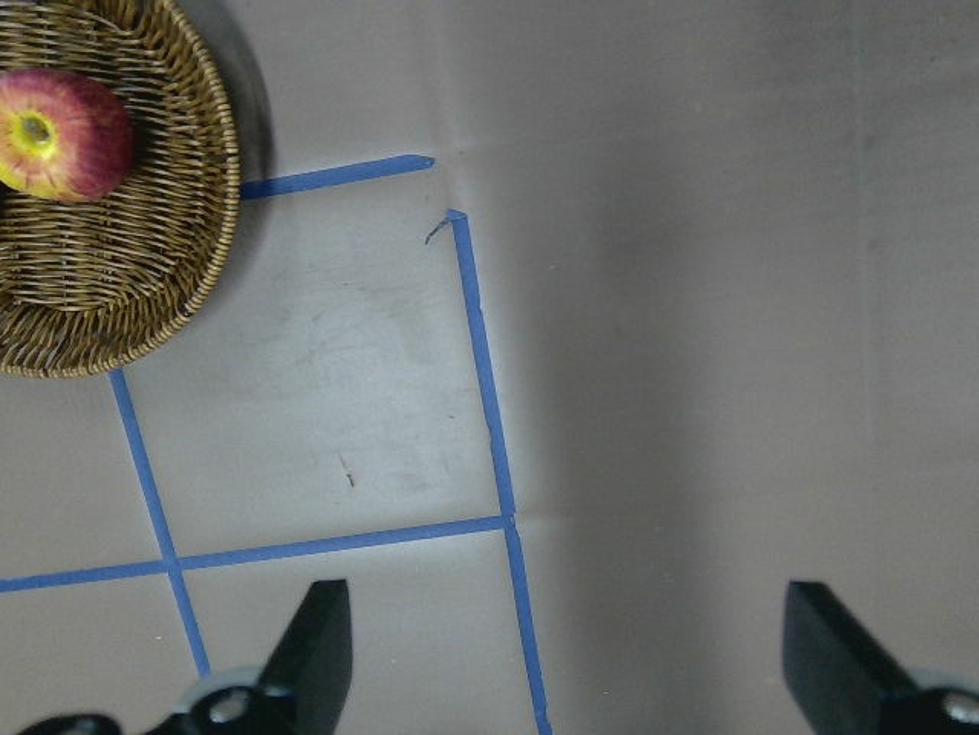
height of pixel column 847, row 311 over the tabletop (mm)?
Approx. 0 mm
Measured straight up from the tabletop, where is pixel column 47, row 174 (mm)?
Approx. 67 mm
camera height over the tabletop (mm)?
Approx. 440 mm
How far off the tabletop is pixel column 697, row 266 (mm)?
Approx. 0 mm
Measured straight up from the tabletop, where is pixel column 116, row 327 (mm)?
Approx. 19 mm
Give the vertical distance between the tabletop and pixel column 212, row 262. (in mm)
Approx. 40 mm
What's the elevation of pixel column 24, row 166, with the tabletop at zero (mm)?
Approx. 68 mm
